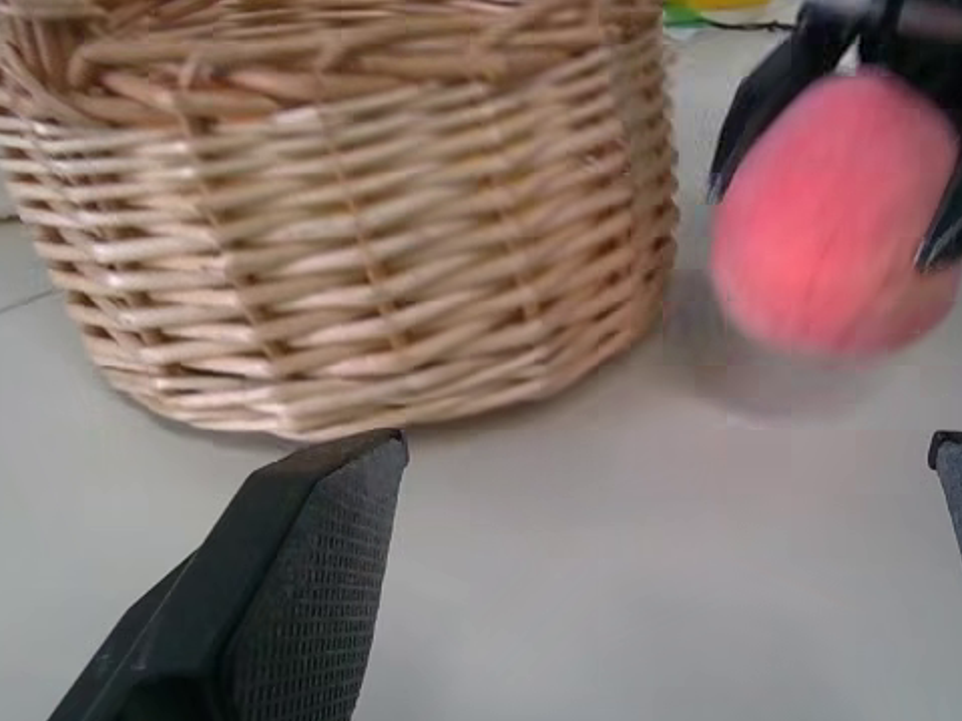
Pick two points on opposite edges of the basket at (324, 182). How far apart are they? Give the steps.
Physical span ≈ 17.6 cm
Opposite edges: (6, 174), (676, 192)
Span in pixels = √((676 − 6)² + (192 − 174)²) = 670 px
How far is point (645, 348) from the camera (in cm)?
26.3
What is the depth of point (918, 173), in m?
0.189
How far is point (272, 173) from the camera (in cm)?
17.3
